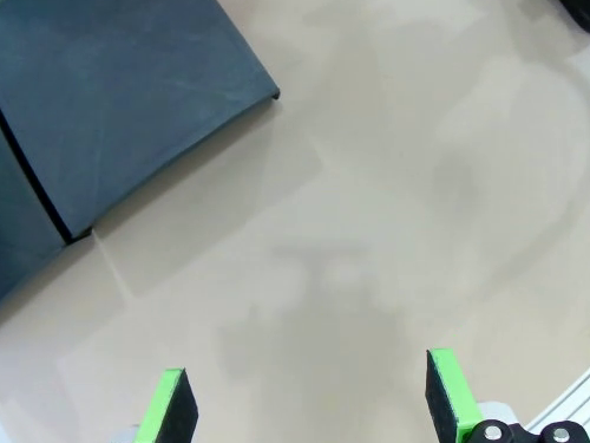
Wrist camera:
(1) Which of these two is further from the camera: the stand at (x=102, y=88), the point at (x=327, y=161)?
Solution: point at (x=327, y=161)
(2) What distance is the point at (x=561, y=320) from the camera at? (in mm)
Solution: 360
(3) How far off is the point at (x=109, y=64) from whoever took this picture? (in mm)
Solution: 327
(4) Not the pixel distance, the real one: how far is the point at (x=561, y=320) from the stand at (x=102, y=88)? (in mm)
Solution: 477
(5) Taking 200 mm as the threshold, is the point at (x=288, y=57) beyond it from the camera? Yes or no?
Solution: Yes.
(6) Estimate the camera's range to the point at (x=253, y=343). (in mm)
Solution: 374
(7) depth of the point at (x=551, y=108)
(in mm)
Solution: 387
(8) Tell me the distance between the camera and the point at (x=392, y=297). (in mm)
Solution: 373
